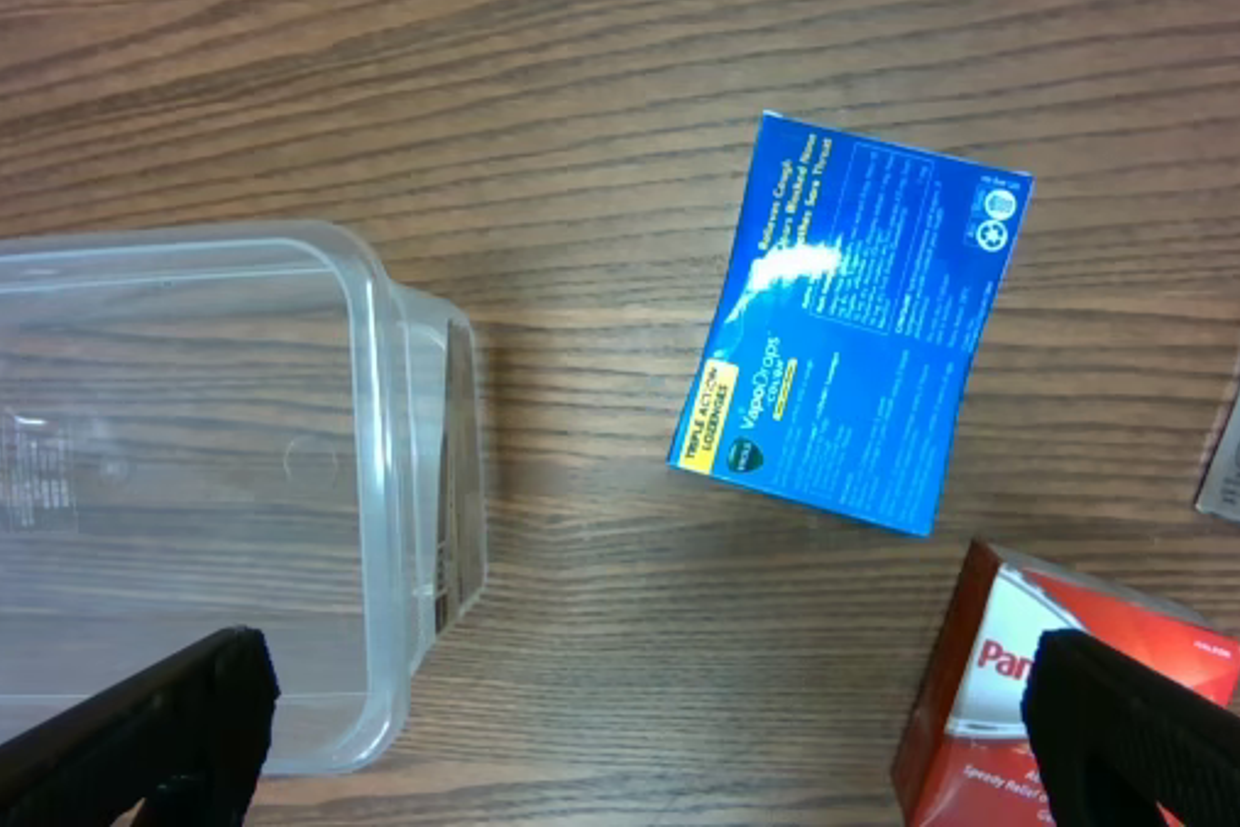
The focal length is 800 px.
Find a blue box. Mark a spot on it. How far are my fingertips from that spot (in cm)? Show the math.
Where the fingertips would meet: pixel (636, 674), depth ≈ 9.5 cm
Blue box: pixel (876, 223), depth ≈ 23.5 cm
Ahead = object depth - fingertip depth = 23.5 - 9.5 = 14.0 cm
Right of the fingertips ≈ 7.1 cm
Down from the fingertips ≈ -8.2 cm
Straight-line distance = sqrt(ahead^2 + right^2 + down^2) = sqrt(14.0^2 + 7.1^2 + (-8.2)^2) = 17.7 cm
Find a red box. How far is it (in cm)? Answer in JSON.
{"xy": [964, 776], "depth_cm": 23.1}
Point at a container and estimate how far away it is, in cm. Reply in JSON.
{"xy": [182, 422], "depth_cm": 30.1}
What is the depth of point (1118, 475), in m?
0.254
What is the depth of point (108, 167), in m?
0.305
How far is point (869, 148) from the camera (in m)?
0.236
